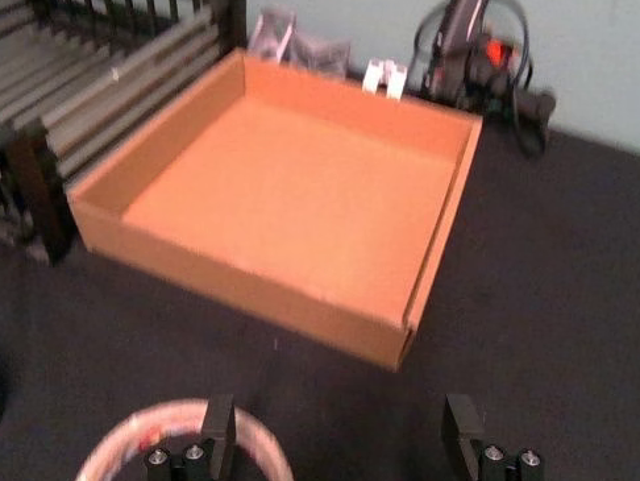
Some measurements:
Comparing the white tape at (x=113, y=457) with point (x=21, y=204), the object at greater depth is point (x=21, y=204).
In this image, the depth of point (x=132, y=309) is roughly 11.2 inches.
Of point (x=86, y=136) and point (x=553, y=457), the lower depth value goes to point (x=553, y=457).
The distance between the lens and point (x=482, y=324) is 11.6 inches.
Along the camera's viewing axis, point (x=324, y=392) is 10.2 inches out.
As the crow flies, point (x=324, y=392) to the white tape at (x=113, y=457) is 4.0 inches.
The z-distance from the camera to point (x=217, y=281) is 11.0 inches.
